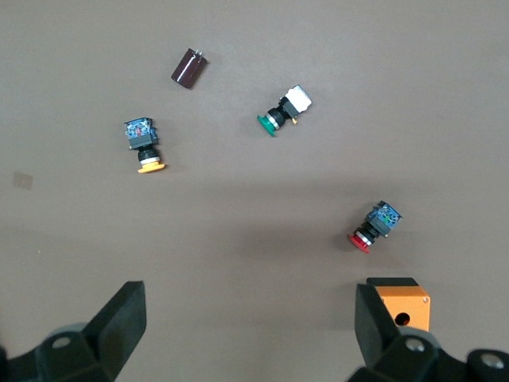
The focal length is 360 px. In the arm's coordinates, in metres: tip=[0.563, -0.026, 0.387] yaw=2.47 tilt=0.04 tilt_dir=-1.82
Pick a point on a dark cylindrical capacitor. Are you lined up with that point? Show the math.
Dark cylindrical capacitor: at (193, 62)
Where the gripper would land: (272, 179)
Offset right in the image ≈ -0.108 m
Offset up in the image ≈ 0.175 m
Image right, in the arm's axes = (cos(yaw), sin(yaw)) = (cos(2.47), sin(2.47)) = (-0.783, 0.622)
Image up, in the arm's axes = (-sin(yaw), cos(yaw)) = (-0.622, -0.783)
Move = offset right * image right + offset up * image up = -0.108 * (-0.783, 0.622) + 0.175 * (-0.622, -0.783) = (-0.024, -0.204) m
Goal = tip + move = (0.563, -0.026) + (-0.024, -0.204) = (0.539, -0.230) m
Distance to move = sqrt((-0.024)^2 + (-0.204)^2) = 0.205 m
Lined up (within 0.02 m)? 0.205 >= 0.02, so no
